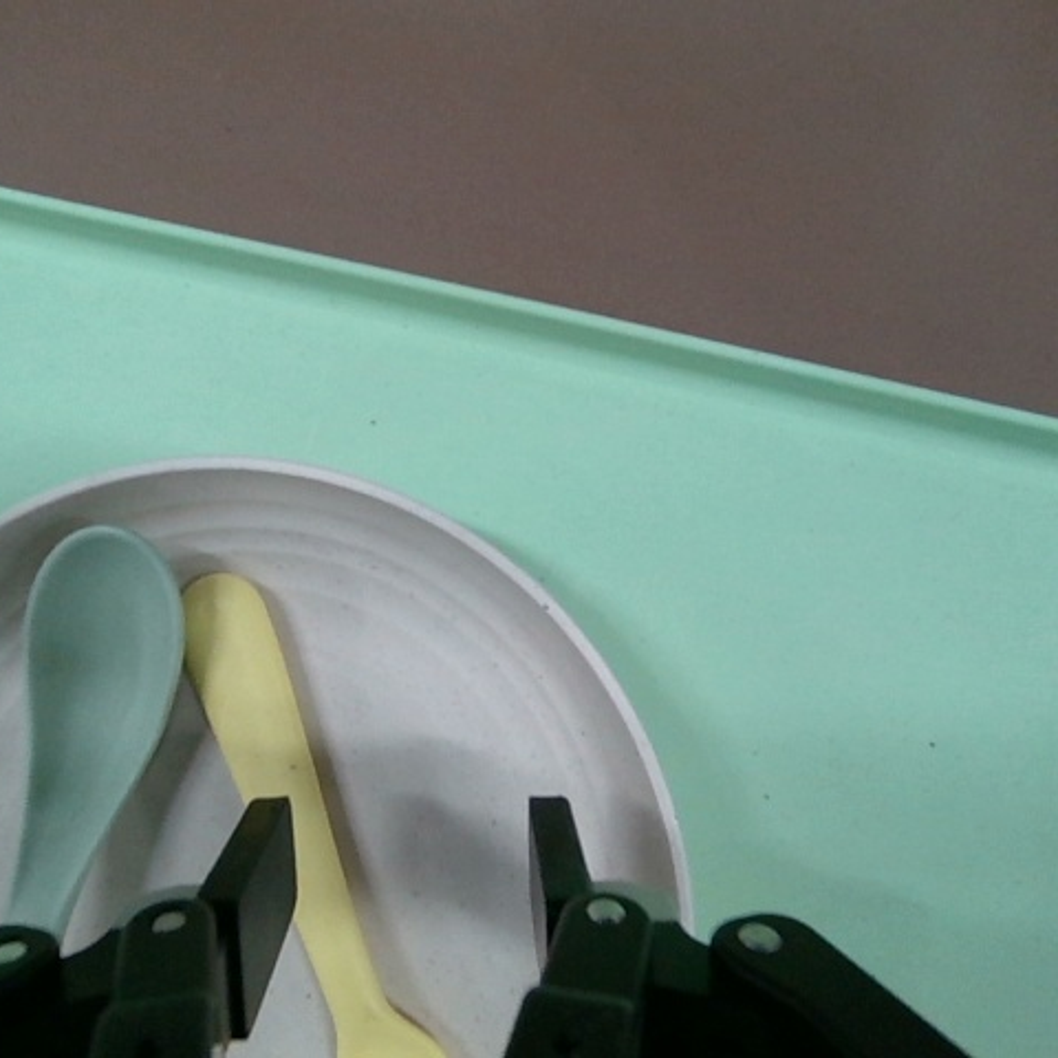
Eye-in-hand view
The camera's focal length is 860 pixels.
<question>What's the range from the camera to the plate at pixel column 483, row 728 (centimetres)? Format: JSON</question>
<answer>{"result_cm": 20.0}</answer>
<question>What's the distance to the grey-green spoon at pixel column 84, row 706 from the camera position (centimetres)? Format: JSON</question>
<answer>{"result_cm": 19.3}</answer>
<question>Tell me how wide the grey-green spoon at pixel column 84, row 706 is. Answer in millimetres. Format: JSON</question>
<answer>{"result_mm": 30}</answer>
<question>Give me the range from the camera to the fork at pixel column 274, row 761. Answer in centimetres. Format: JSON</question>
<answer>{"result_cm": 19.3}</answer>
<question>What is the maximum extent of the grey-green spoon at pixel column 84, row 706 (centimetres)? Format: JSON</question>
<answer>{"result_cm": 7.3}</answer>
